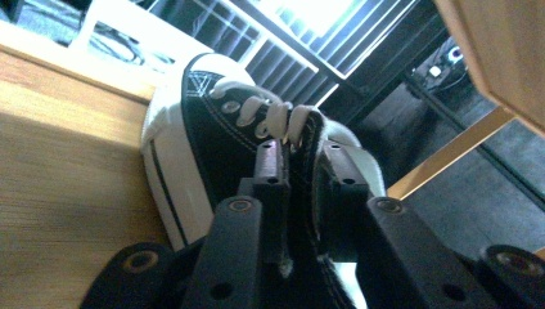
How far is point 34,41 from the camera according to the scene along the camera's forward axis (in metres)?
0.15

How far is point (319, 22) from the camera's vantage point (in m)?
1.80

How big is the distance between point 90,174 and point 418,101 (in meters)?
1.53

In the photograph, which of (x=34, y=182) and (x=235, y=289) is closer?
(x=235, y=289)

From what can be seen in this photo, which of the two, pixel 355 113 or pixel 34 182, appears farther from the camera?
pixel 355 113

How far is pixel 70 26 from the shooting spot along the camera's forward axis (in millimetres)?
1463

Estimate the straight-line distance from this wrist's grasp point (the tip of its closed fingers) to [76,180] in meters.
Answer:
0.09

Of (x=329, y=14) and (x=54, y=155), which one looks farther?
(x=329, y=14)

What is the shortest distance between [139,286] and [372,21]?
1854 mm

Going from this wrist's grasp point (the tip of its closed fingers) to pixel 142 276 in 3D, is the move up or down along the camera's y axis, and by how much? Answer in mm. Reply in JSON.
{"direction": "down", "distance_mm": 16}

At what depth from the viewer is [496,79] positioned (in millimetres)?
260

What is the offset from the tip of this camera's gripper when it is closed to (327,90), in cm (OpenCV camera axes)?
(32.6, -38.7, 156.3)

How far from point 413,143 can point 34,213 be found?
148.1 centimetres

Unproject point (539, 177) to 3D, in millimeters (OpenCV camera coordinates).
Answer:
(990, 85, 1021)

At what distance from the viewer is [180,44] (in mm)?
1562

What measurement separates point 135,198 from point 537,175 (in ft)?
4.53

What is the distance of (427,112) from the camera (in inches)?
52.97

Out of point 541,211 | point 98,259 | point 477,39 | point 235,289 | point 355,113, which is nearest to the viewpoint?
point 235,289

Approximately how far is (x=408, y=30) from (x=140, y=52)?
1.66m

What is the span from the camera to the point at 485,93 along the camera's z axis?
30.5 cm

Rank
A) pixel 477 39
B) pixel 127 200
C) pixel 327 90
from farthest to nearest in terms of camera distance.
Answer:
pixel 327 90, pixel 477 39, pixel 127 200

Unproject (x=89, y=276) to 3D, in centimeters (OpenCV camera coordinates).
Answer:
(-6.5, 4.4, 9.9)

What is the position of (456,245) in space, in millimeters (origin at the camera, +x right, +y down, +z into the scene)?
(773, 379, 1148)

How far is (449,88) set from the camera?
1.31m

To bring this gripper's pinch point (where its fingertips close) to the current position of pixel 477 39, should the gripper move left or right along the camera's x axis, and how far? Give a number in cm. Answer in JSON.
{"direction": "right", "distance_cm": 16.0}

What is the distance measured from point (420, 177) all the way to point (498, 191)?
103.0cm

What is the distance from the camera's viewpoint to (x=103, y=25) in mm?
1681
